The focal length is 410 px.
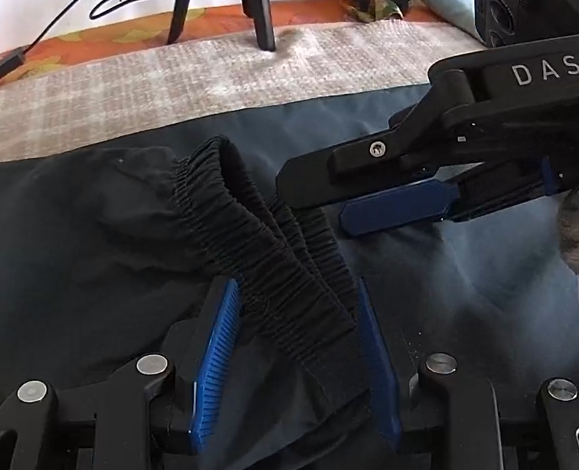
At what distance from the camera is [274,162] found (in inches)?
8.92

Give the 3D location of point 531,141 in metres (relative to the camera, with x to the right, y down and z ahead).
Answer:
(0.069, -0.025, 0.099)

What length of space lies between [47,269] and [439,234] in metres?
0.189

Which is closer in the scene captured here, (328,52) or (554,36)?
(554,36)

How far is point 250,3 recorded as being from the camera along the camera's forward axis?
11.57 inches

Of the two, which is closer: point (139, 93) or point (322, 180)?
point (322, 180)

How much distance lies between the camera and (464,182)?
0.607 feet

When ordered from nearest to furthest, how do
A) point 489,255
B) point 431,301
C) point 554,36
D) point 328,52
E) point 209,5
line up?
point 554,36 < point 431,301 < point 489,255 < point 328,52 < point 209,5

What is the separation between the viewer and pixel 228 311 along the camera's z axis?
103 millimetres

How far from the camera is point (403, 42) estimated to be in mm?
359

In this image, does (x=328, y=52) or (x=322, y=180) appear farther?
(x=328, y=52)

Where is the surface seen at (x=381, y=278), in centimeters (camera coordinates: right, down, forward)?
(4.3, 2.1, 18.8)

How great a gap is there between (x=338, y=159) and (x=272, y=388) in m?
0.081

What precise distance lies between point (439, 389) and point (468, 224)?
162mm

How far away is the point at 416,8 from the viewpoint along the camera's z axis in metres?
0.440

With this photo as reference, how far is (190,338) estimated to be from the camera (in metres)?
0.087

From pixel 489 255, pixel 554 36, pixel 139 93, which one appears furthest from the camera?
pixel 139 93

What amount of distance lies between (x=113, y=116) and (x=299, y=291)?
192mm

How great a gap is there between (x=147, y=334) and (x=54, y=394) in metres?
0.079

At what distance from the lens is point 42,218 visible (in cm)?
16.5

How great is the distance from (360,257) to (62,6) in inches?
14.46

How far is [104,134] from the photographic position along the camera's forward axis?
0.787 feet

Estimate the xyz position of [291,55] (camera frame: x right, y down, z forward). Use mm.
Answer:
(1, -145, 309)
